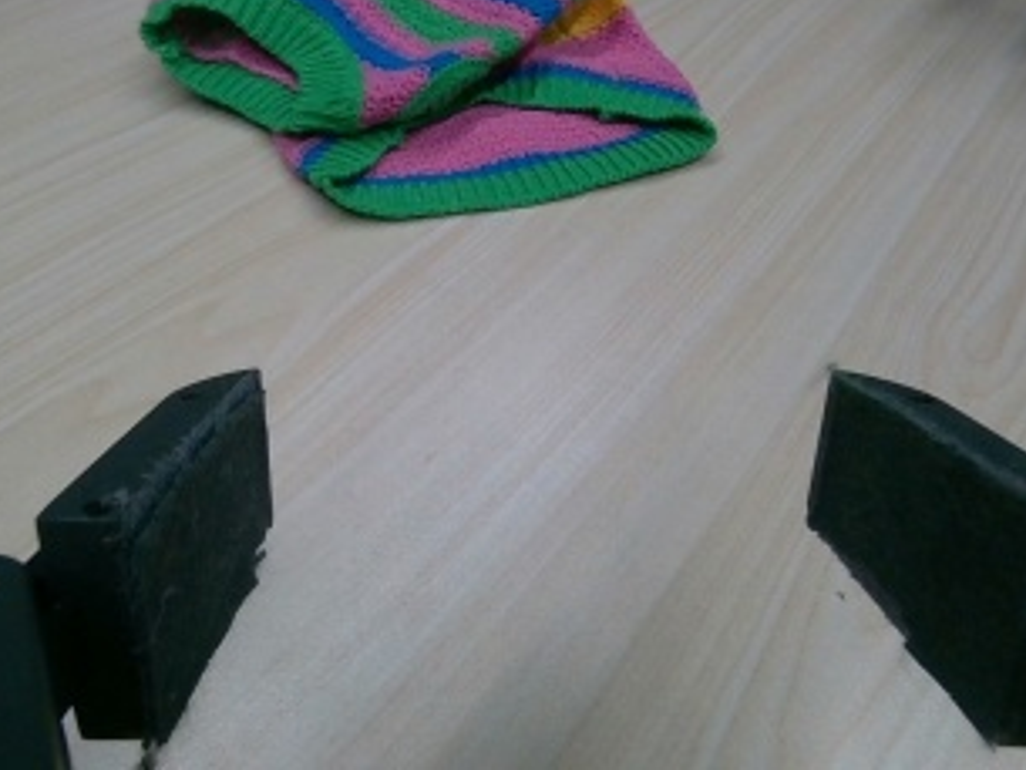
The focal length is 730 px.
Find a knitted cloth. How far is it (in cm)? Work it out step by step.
Location: (459, 89)
Edges: (196, 90), (691, 90)
Apparent size = 691 − 196 = 495 px
Physical size ≈ 19.9 cm
Distance from the camera = focal length × physical size / apparent size = 730 × 19.9 / 495 = 29.3 cm
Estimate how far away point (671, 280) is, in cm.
23.1
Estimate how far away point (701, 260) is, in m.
0.237
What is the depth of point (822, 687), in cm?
15.0
